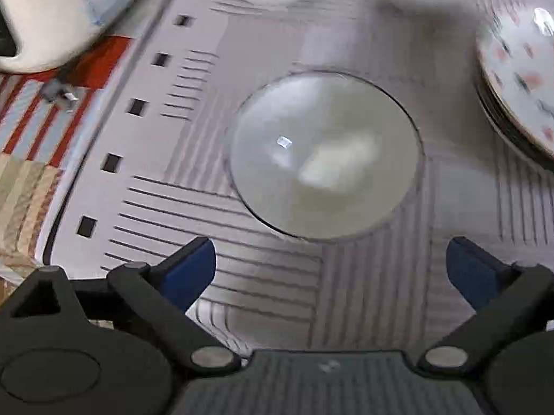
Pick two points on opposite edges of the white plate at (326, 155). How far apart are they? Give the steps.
Physical size ~ 11.3 cm
Edge pixels: (234, 127), (412, 186)
Size in the image = sqrt((412 - 234)**2 + (186 - 127)**2) = 188 px
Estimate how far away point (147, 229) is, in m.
0.260
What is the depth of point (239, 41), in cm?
35.8
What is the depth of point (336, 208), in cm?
27.3
